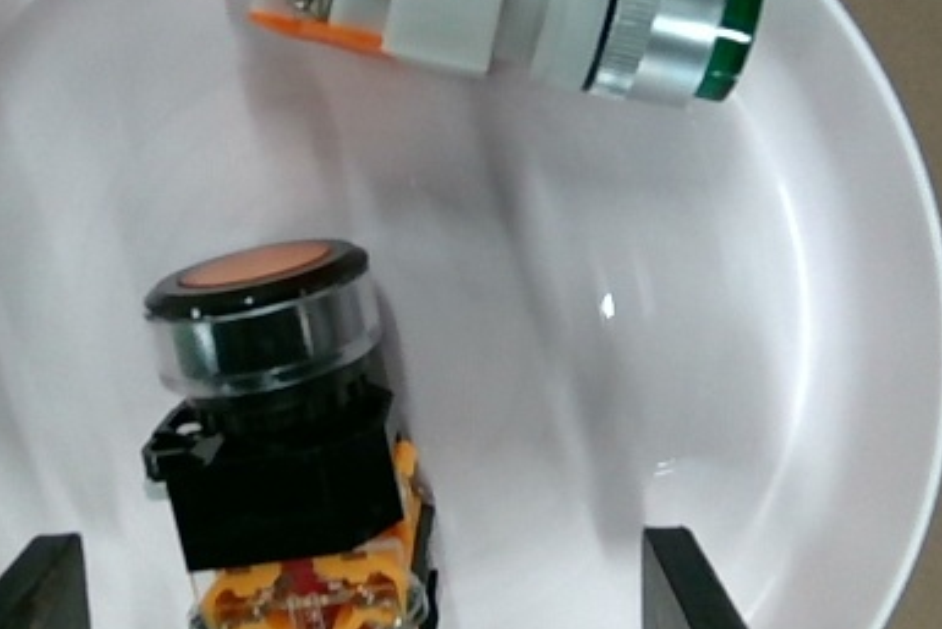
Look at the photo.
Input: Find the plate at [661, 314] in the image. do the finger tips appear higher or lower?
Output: The finger tips are lower in the image.
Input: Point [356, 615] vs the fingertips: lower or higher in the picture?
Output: Point [356, 615] is lower in the picture.
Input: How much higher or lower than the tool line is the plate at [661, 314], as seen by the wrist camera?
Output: Around 4.1cm up, I think.
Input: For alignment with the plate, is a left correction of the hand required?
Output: no
